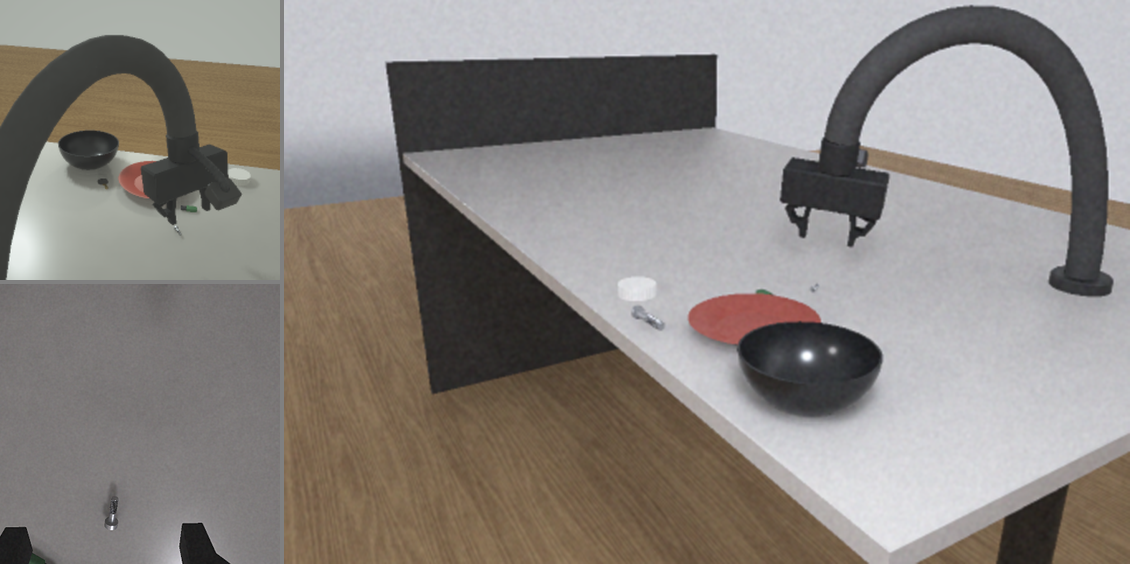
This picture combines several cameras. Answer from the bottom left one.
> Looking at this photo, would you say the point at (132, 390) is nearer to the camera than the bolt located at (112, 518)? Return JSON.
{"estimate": true}
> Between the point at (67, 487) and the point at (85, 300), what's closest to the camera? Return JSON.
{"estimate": "point at (85, 300)"}
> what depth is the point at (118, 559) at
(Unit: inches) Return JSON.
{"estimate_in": 8.8}
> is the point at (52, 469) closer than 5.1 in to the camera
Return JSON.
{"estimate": false}
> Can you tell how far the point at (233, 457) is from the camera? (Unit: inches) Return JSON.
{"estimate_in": 7.4}
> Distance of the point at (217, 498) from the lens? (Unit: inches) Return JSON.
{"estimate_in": 7.8}
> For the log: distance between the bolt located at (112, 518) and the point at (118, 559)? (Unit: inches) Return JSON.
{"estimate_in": 1.8}
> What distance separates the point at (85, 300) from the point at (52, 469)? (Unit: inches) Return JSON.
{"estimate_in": 4.3}
